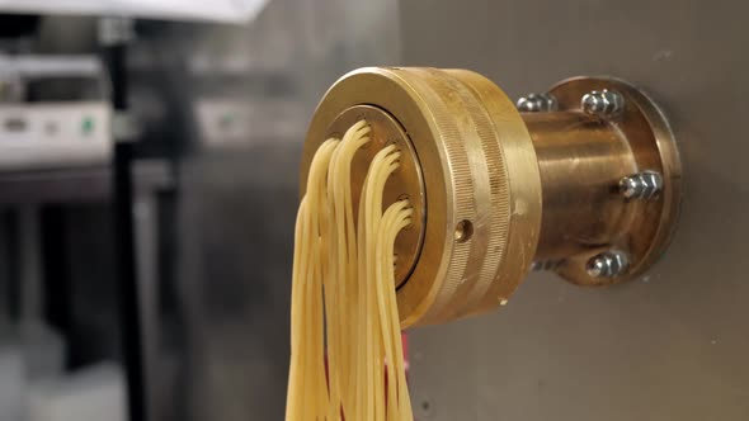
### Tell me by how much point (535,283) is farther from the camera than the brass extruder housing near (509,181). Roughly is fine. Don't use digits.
Fourteen centimetres.

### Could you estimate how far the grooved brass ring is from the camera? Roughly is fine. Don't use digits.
Thirty-eight centimetres.

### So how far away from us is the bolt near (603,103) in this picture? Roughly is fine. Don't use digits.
Forty-seven centimetres.

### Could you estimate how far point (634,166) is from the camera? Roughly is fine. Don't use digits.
Forty-six centimetres.

